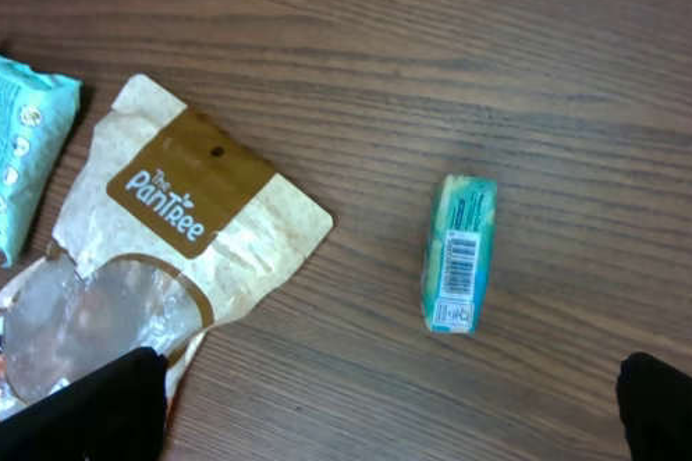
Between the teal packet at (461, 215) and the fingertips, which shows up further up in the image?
The teal packet at (461, 215)
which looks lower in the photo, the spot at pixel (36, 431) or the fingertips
The spot at pixel (36, 431)
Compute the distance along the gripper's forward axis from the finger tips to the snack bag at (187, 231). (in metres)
Approx. 0.14 m
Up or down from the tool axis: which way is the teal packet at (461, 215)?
Down
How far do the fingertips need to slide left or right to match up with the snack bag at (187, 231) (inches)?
5 in left
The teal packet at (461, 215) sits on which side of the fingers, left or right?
Right
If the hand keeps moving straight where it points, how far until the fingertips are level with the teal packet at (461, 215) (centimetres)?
Approx. 12 cm
